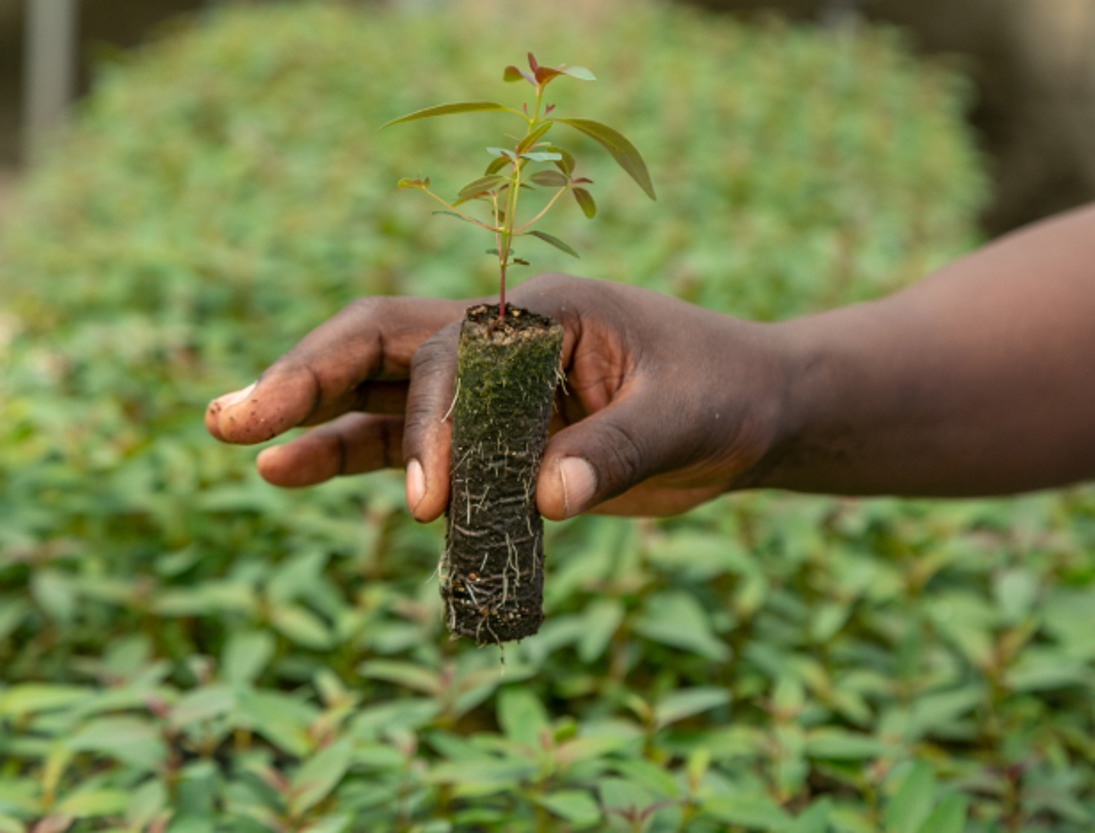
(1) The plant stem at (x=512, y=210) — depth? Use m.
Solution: 0.41 metres
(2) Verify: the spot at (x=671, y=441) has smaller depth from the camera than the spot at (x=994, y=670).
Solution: yes
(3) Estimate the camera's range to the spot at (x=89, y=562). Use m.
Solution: 0.61 metres
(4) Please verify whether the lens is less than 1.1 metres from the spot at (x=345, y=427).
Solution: yes
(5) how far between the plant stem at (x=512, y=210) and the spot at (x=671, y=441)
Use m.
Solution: 0.09 metres
